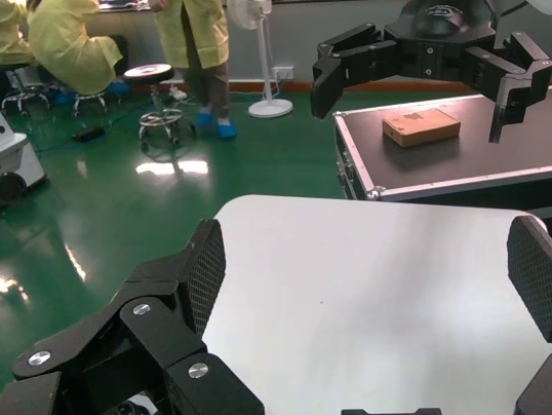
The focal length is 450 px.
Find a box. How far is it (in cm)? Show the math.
Location: (416, 128)
Opposite edges: (386, 134), (455, 120)
Apparent size = √((455 − 386)² + (134 − 120)²) = 70 px
True size ≈ 26.2 cm
Depth = focal length × true size / apparent size = 450 × 26.2 / 70 = 168.4 cm
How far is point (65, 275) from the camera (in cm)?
188.7
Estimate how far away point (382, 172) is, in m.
1.464
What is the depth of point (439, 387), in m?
0.493
